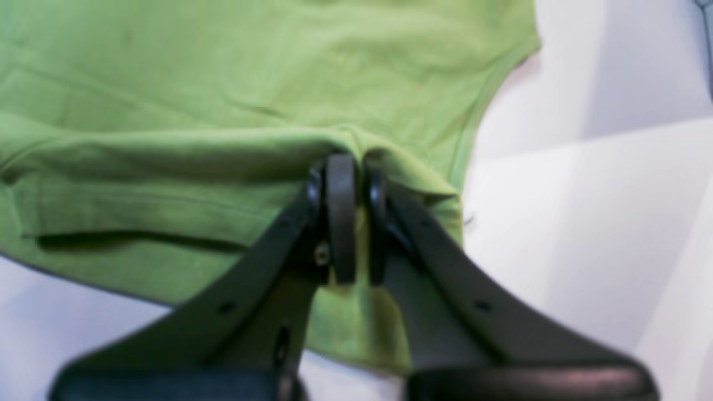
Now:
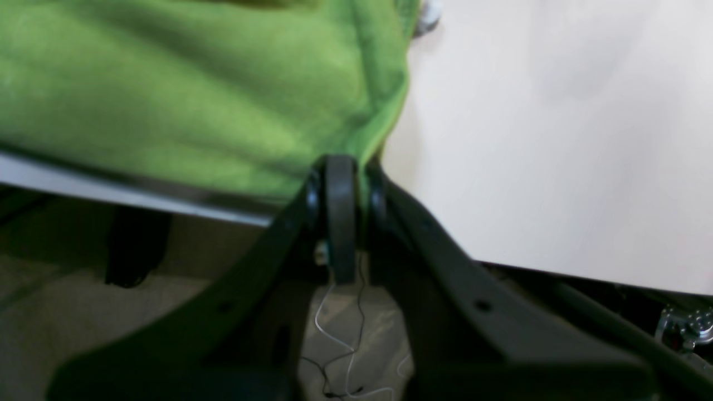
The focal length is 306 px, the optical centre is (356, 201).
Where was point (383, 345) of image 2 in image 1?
out of view
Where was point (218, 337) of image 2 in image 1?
on the gripper
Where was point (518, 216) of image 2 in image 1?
out of view
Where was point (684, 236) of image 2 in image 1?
out of view
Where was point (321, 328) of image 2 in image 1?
out of view
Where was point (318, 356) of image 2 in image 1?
out of view
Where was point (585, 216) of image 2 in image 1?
out of view
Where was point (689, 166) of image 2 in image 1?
out of view
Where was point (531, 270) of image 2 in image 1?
out of view
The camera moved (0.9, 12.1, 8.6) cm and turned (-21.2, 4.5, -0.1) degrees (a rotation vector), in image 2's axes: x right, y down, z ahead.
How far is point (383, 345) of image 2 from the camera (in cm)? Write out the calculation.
In image 1: out of view, so can't triangulate
Depth ≈ 112.2 cm
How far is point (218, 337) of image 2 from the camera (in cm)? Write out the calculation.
In image 1: it moves with the camera, so can't triangulate
Depth ≈ 4.9 cm
